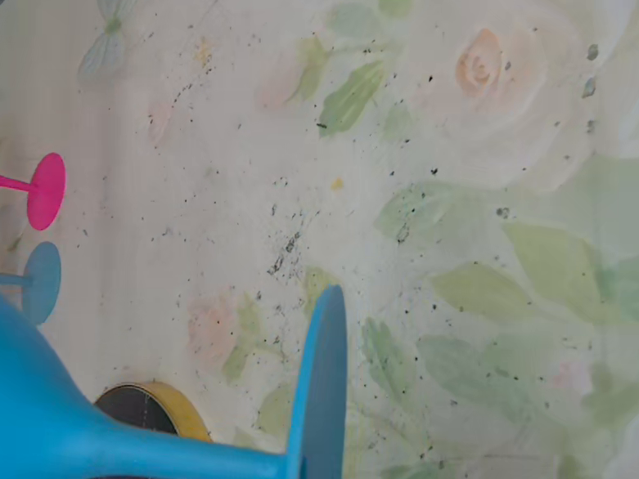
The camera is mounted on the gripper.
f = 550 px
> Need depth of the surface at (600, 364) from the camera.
22.8 cm.
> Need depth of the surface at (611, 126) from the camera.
23.8 cm.
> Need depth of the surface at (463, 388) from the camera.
25.9 cm.
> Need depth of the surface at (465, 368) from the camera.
26.0 cm.
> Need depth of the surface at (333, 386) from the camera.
12.7 cm.
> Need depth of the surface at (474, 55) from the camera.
28.0 cm.
